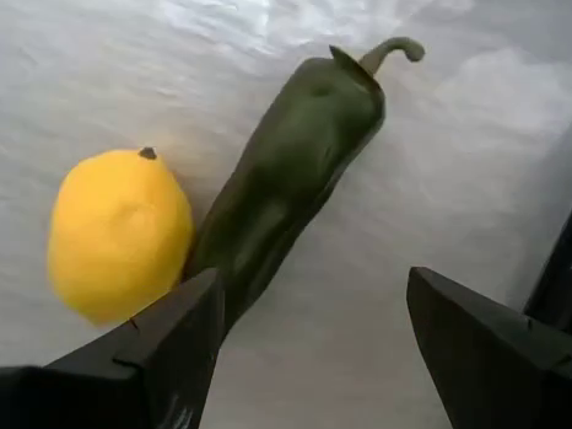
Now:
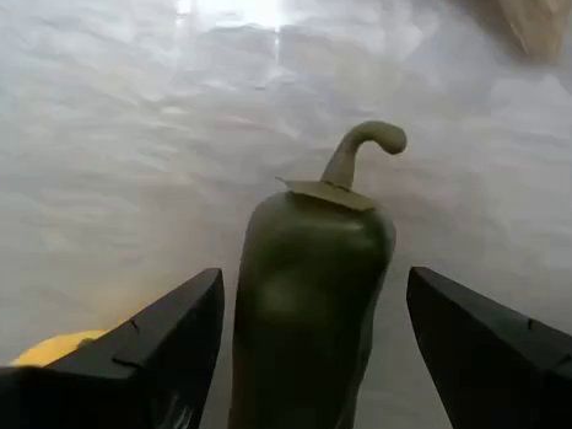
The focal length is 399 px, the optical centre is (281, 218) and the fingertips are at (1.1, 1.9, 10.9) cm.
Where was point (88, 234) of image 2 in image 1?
[141, 84]
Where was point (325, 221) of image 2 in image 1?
[351, 79]
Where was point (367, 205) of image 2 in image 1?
[379, 85]
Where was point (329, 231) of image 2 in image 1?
[351, 86]
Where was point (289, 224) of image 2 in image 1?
[328, 71]
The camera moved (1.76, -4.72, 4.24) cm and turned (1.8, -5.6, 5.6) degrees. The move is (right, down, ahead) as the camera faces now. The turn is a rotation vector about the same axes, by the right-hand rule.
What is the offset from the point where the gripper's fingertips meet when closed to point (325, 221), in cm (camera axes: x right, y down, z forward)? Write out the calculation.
Same point in image 1: (351, 79)
Lens distortion: small
With the camera's turn undone = (351, 79) rotated by (-1.8, 5.6, -5.6) degrees = (377, 82)
Disparity in y = 82 - 221 = -139 px
Pixels from centre = 82 - 218 = -136 px
Depth = (focal length * move down - pixels from centre * move ahead) / disparity = (399 * (-4.72) - (-136) * 4.24) / (-139) = (-1883.28 - (-576.64)) / (-139) = -1306.64 / (-139) = 9.4 cm
Right of the camera = (x - centre x) * depth / focal length = (325 - 281) * 9.4 / 399 = 1.0 cm
Down from the camera = (y - centre y) * depth / focal length = (221 - 218) * 9.4 / 399 = 0.1 cm
Offset = (right, down, depth) - fingertips = (1.0, 0.1, 9.4) - (1.1, 1.9, 10.9) = (-0.1, -1.8, -1.5) cm
Would the fingertips close on that exact spot? no
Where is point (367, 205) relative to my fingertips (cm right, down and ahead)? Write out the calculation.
Same point in image 1: (379, 85)
Lens distortion: small
With the camera's turn undone = (379, 85) rotated by (-1.8, 5.6, -5.6) degrees = (407, 84)
Disparity in y = 84 - 205 = -121 px
Pixels from centre = 84 - 218 = -134 px
Depth = (focal length * move down - pixels from centre * move ahead) / disparity = (399 * (-4.72) - (-134) * 4.24) / (-121) = (-1883.28 - (-568.16)) / (-121) = -1315.12 / (-121) = 10.9 cm
Right of the camera = (x - centre x) * depth / focal length = (367 - 281) * 10.9 / 399 = 2.3 cm
Down from the camera = (y - centre y) * depth / focal length = (205 - 218) * 10.9 / 399 = -0.4 cm
Offset = (right, down, depth) - fingertips = (2.3, -0.4, 10.9) - (1.1, 1.9, 10.9) = (1.2, -2.3, 0.0) cm
Would the fingertips close on that exact spot? no
